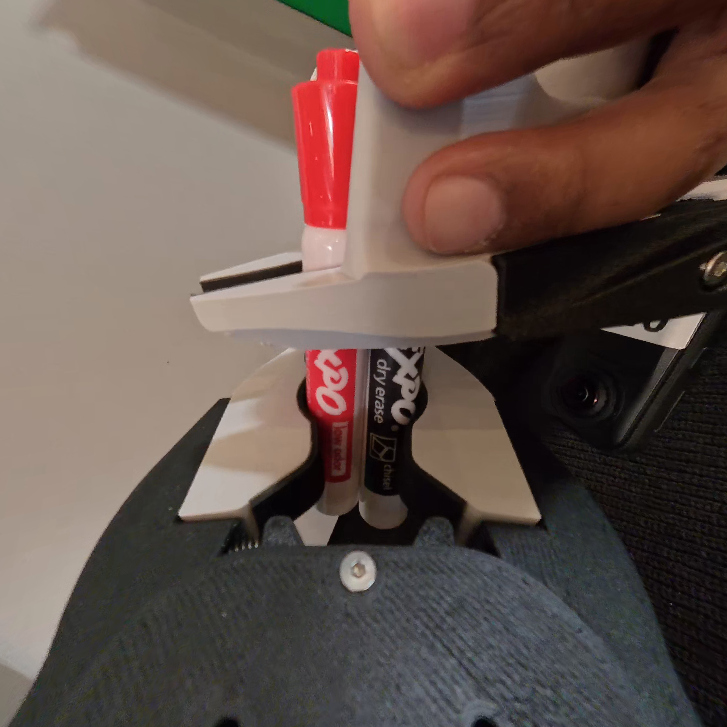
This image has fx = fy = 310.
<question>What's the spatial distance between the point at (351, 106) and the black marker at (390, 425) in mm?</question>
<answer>76</answer>
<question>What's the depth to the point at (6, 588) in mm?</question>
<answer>198</answer>
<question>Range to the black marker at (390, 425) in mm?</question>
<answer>91</answer>
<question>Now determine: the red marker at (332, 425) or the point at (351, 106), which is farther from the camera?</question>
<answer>red marker at (332, 425)</answer>
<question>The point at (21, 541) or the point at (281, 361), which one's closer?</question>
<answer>point at (281, 361)</answer>
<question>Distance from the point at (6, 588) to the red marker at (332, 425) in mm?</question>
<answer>278</answer>
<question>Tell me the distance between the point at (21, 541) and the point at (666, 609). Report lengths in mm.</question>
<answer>377</answer>
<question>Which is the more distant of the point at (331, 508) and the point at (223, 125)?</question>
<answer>point at (223, 125)</answer>
